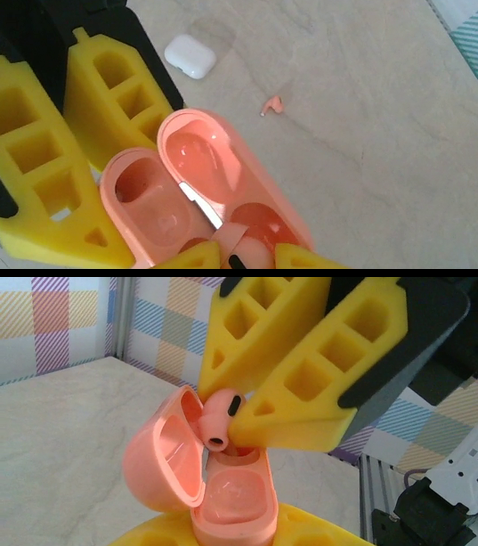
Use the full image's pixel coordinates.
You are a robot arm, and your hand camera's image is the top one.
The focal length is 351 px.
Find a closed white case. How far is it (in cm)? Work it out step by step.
Location: (190, 57)
Opposite edges: (169, 43), (211, 69)
Span in the image = sqrt((211 - 169)^2 + (69 - 43)^2) = 49 px
Physical span ≈ 5.9 cm
Depth = focal length * physical span / span in the image = 351 * 5.9 / 49 = 42.3 cm
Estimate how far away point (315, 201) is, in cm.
41.1
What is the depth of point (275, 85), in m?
0.46
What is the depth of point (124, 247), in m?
0.09
